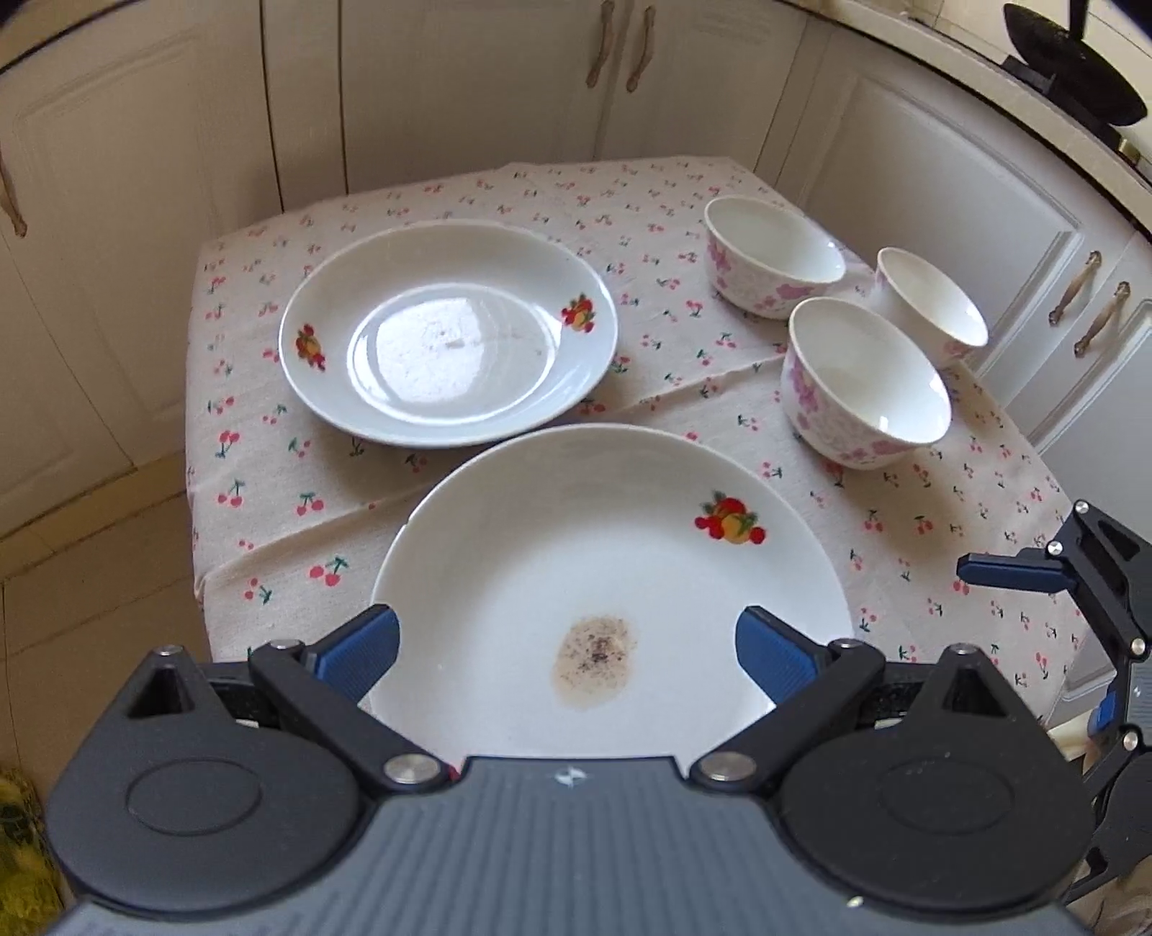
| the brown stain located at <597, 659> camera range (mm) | 210 |
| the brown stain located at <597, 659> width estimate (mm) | 31 |
